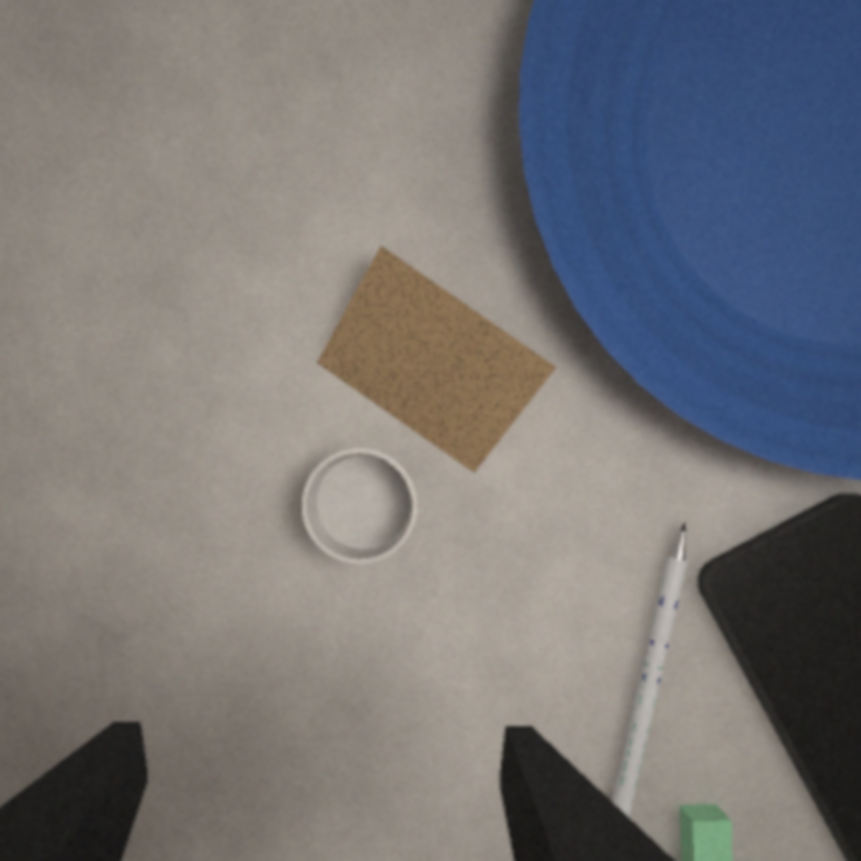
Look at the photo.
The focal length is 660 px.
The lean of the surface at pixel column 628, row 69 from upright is 67°.
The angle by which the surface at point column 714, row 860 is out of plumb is 90°.
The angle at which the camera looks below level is 87°.
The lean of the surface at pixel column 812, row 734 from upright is 90°.
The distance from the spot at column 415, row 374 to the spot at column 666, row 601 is 138 millimetres.
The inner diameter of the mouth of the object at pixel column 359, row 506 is 41 millimetres.
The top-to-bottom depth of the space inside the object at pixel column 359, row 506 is 22 millimetres.
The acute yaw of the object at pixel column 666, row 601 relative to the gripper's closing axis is 80°.
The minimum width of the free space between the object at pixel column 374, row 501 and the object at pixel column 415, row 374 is 16 millimetres.
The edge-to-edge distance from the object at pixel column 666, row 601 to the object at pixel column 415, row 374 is 81 millimetres.
